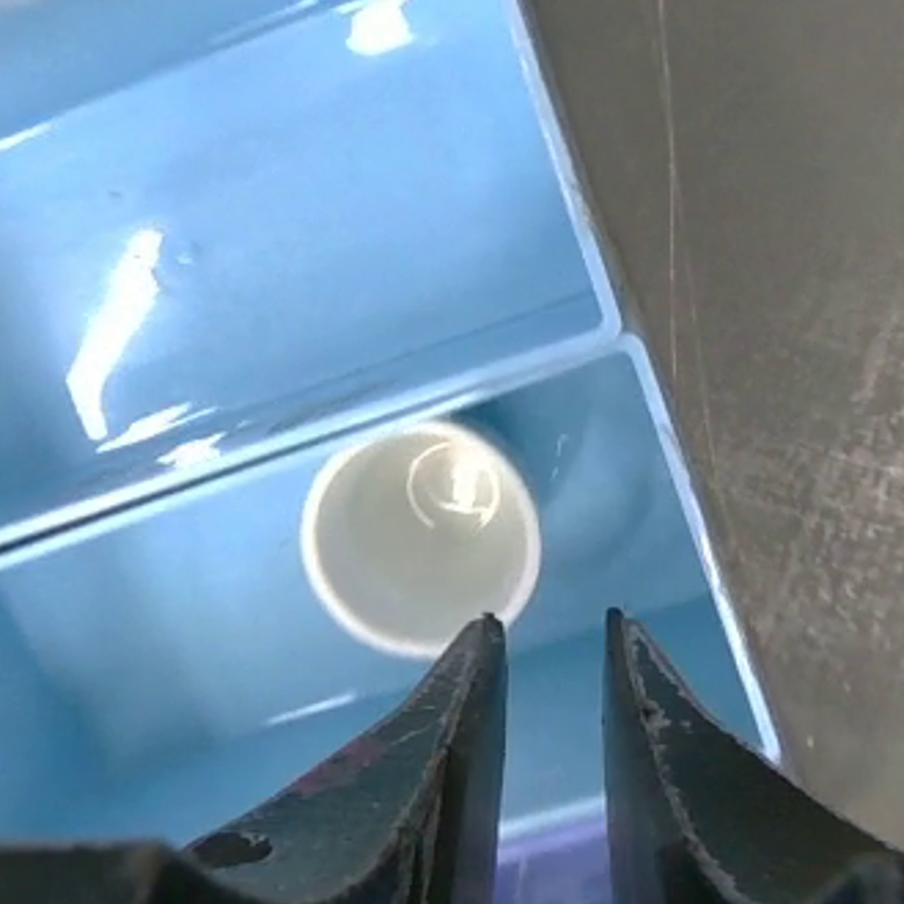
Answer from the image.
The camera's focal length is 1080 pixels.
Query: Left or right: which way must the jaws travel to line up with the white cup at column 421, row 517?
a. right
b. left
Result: b
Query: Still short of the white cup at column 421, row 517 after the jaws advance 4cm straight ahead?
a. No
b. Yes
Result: b
